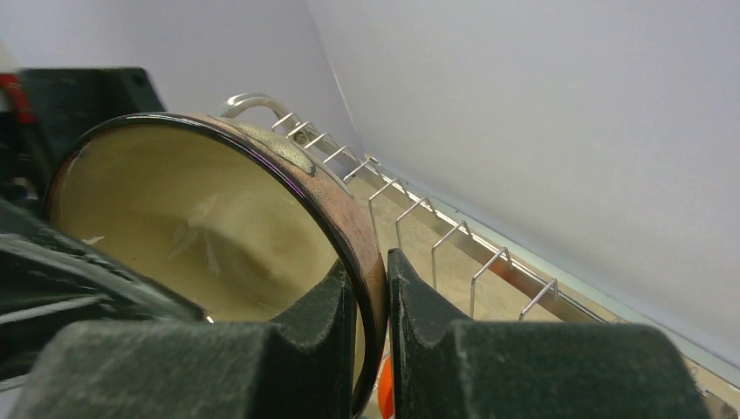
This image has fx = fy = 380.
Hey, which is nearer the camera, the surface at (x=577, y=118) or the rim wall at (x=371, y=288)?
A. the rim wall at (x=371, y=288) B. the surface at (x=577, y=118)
A.
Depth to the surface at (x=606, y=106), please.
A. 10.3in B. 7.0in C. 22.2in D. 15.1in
D.
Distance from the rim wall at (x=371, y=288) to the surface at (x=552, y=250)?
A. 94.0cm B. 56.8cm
B.
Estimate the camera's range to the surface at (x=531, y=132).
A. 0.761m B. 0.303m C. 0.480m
C.
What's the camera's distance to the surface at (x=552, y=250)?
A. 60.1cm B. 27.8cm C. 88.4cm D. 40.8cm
A.
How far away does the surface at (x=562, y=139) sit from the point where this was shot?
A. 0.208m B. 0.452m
B.
